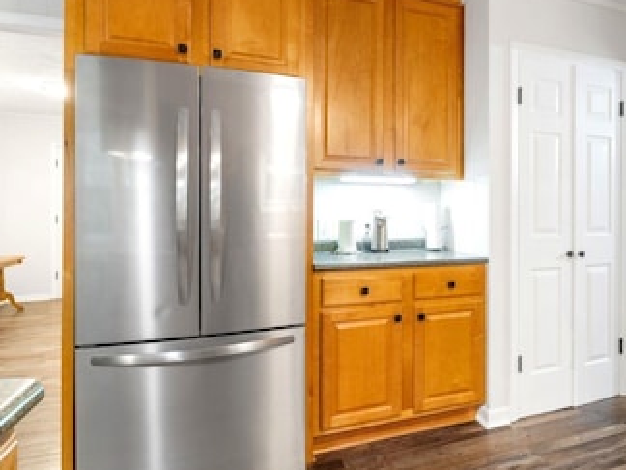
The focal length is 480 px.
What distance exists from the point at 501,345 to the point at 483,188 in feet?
2.97

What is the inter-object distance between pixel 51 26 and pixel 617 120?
10.2ft

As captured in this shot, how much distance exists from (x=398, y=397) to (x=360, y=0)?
2.23 meters

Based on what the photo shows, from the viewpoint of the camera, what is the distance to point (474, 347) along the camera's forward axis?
102 inches

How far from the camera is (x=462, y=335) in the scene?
256 cm

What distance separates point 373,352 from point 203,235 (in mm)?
1021

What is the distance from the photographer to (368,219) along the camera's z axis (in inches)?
125

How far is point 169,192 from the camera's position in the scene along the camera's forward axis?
211 centimetres

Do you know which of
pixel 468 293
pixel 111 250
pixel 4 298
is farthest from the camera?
pixel 4 298

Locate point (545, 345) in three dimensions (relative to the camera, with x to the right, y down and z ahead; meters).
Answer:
(1.40, 0.66, 2.64)

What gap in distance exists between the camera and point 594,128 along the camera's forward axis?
2.66 meters

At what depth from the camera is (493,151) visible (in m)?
2.55

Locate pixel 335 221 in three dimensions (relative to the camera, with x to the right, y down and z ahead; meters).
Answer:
(0.18, -0.09, 3.15)

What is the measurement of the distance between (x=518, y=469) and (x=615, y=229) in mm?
1628

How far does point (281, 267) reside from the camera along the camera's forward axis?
221cm

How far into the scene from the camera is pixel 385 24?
2778 millimetres

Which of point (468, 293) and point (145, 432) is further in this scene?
point (468, 293)

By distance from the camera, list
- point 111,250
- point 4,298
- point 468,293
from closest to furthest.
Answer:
point 111,250
point 468,293
point 4,298

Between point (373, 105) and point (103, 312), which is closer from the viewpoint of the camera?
point (103, 312)

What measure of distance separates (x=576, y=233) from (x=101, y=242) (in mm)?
2441

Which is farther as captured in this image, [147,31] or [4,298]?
[4,298]

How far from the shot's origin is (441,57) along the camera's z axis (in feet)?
9.25

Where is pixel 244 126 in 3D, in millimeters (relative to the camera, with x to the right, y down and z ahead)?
(-254, -459, 2161)
